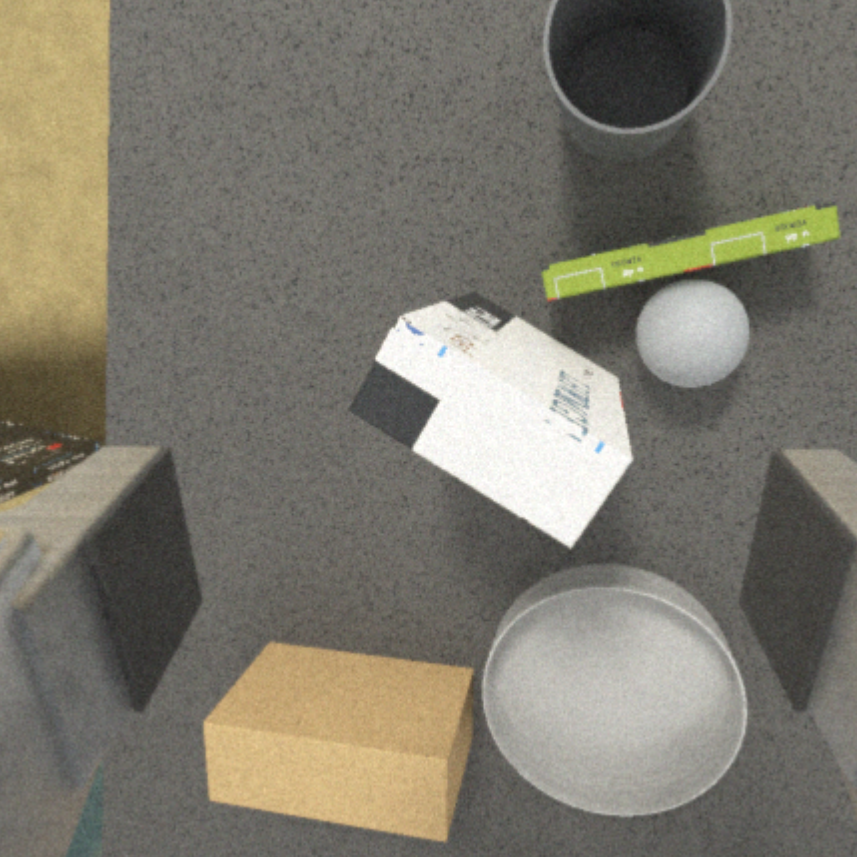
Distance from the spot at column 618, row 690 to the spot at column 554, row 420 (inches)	8.1 in
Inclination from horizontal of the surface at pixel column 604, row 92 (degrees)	0°
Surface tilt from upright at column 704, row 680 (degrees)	90°
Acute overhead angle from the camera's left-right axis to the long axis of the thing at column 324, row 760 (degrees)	0°
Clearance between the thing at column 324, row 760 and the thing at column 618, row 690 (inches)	0.3 in
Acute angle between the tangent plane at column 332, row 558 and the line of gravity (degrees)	90°
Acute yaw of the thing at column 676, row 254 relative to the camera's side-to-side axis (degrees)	14°
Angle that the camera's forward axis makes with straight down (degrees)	21°
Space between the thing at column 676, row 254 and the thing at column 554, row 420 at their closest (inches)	0.6 in
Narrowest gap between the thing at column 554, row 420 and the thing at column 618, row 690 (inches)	2.5 in
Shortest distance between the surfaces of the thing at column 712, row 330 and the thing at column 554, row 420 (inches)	0.6 in
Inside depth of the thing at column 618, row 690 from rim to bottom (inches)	0.8 in
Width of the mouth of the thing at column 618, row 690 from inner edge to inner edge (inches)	4.6 in
